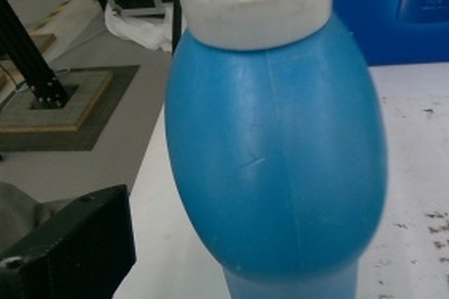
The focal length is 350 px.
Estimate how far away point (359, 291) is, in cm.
20.9
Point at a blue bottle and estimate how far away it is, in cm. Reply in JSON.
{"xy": [276, 169], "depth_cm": 6.7}
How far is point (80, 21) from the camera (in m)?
2.159
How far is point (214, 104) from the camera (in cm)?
7.0
